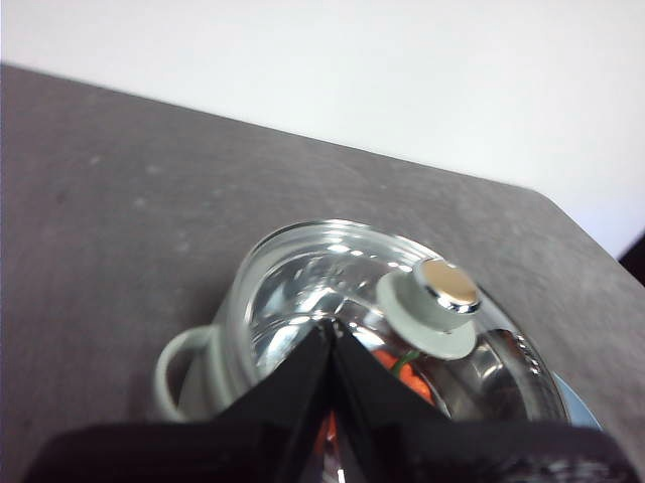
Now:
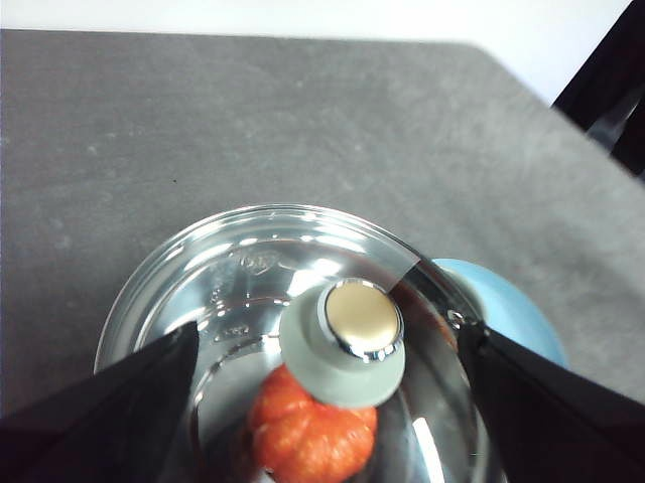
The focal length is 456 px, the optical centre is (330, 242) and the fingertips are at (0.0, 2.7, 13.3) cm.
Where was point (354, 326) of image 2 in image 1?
[442, 286]
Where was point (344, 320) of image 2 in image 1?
[434, 280]
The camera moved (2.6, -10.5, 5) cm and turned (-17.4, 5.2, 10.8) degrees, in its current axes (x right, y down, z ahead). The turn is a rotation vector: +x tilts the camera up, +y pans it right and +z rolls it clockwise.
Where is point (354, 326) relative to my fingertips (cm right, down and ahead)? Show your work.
In image 1: (442, 286)
Lens distortion: small
Corrected for the turn = (442, 286) rotated by (17.4, -5.2, -10.8) degrees = (394, 129)
Parallax in y = 129 - 326 = -197 px
Pixels from centre = 129 - 242 = -113 px
Depth = (focal length * move down - pixels from centre * move ahead) / parallax = (456 * (-10.5) - (-113) * 5) / (-197) = (-4788 - (-565)) / (-197) = -4223 / (-197) = 21.4 cm
Right of the camera = (x - centre x) * depth / focal length = (354 - 330) * 21.4 / 456 = 1.1 cm
Down from the camera = (y - centre y) * depth / focal length = (326 - 242) * 21.4 / 456 = 3.9 cm
Offset = (right, down, depth) - fingertips = (1.1, 3.9, 21.4) - (0.0, 2.7, 13.3) = (1.1, 1.2, 8.1) cm
Between the fingers? no
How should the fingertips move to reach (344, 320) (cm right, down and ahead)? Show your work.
In image 1: (434, 280)
Lens distortion: small
Corrected for the turn = (434, 280) rotated by (17.4, -5.2, -10.8) degrees = (385, 124)
Parallax in y = 124 - 320 = -196 px
Pixels from centre = 124 - 242 = -118 px
Depth = (focal length * move down - pixels from centre * move ahead) / parallax = (456 * (-10.5) - (-118) * 5) / (-196) = (-4788 - (-590)) / (-196) = -4198 / (-196) = 21.4 cm
Right of the camera = (x - centre x) * depth / focal length = (344 - 330) * 21.4 / 456 = 0.7 cm
Down from the camera = (y - centre y) * depth / focal length = (320 - 242) * 21.4 / 456 = 3.7 cm
Offset = (right, down, depth) - fingertips = (0.7, 3.7, 21.4) - (0.0, 2.7, 13.3) = (0.7, 1.0, 8.1) cm
Between the fingers? no
